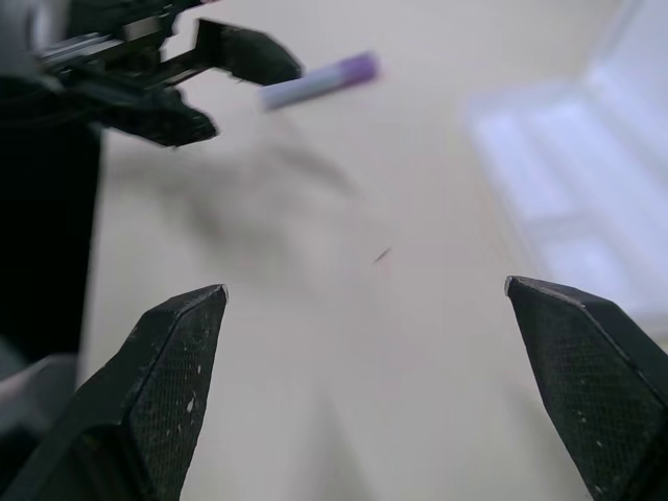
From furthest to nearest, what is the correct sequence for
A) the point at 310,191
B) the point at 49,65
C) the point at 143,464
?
the point at 310,191
the point at 49,65
the point at 143,464

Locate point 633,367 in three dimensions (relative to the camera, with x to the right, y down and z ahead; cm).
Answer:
(4.5, 1.7, 6.1)

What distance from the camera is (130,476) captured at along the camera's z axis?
60 millimetres

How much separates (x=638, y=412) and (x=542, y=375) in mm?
28

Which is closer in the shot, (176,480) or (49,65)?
(176,480)

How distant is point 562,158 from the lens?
263 mm

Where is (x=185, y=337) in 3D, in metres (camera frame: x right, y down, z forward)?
(-0.027, 0.016, 0.076)

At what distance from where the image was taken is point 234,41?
0.767 ft

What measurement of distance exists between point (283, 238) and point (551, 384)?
0.195 m

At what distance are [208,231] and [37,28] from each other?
0.439ft

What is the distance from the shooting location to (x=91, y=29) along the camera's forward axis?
200mm

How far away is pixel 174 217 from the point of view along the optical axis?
28.0 centimetres

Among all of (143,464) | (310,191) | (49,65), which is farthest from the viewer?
(310,191)

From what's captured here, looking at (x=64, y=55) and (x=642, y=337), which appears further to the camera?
(x=64, y=55)

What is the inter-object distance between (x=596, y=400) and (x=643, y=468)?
0.44 inches

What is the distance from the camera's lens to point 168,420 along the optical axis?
0.068 metres

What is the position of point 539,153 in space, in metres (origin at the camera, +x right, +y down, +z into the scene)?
(0.138, -0.064, 0.268)

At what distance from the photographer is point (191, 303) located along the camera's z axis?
0.084 m

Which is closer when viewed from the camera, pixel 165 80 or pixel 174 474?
pixel 174 474

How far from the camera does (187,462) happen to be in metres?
0.077

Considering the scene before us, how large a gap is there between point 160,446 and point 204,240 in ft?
0.694

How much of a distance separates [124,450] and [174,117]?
17.6 centimetres

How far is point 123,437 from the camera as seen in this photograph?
56 mm
